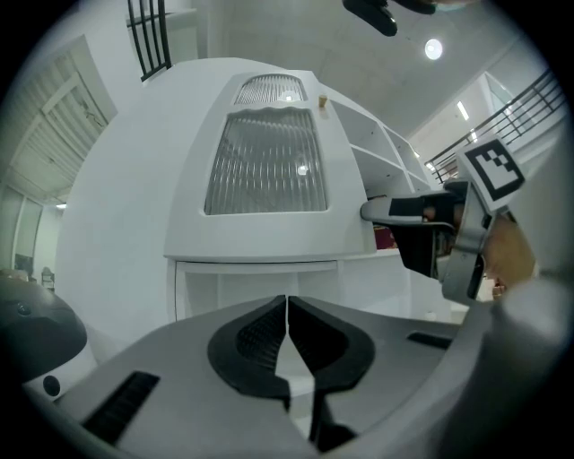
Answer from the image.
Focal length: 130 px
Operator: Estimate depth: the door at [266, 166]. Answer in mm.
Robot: 211 mm
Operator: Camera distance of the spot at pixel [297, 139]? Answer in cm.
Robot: 21.9 cm
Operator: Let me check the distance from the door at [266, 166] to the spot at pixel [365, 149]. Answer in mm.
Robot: 701 mm
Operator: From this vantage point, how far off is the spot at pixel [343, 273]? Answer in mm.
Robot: 235 mm
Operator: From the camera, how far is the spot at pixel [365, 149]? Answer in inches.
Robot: 24.3 in
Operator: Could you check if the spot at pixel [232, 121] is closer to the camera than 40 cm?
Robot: yes
